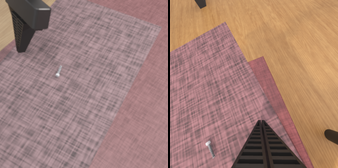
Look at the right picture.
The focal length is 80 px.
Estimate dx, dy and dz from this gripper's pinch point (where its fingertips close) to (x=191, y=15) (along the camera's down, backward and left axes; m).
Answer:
(-1.585, -1.567, 1.403)

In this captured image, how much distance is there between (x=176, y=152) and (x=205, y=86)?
5.50 inches

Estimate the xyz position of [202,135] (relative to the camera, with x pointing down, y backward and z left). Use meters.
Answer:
(0.103, -0.153, 0.102)

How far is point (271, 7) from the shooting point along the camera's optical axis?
4.211ft

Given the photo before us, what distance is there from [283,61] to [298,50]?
9.41 inches

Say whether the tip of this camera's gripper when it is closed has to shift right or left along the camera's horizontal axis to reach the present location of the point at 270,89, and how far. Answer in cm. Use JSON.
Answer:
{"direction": "right", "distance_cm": 2.2}

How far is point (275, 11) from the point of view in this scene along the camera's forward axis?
4.062 feet

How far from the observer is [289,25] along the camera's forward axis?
3.600ft

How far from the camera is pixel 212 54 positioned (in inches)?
8.57

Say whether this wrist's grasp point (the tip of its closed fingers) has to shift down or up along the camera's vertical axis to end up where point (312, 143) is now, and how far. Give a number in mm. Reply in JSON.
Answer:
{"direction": "down", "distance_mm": 445}

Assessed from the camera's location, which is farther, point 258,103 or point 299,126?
point 299,126

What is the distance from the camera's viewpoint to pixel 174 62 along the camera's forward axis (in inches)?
9.36

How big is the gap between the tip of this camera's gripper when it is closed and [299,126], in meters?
0.784

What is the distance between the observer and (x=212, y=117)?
161 millimetres

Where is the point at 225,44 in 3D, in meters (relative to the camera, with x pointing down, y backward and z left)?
(-0.113, -0.219, 0.080)

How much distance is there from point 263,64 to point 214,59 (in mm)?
135

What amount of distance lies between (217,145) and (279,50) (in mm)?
1098

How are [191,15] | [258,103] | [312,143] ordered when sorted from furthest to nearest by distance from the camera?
[191,15], [312,143], [258,103]

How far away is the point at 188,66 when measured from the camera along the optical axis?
0.220 metres

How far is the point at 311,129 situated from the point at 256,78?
0.842 meters

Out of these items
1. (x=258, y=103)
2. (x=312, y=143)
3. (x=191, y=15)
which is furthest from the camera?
(x=191, y=15)

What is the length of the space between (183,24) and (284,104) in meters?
2.538

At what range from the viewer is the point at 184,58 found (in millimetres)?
234

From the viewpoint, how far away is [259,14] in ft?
4.234

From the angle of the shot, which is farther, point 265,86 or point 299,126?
point 299,126

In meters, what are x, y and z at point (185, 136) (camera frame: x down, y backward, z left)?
(0.109, -0.159, 0.143)

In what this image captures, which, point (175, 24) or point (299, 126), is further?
point (175, 24)
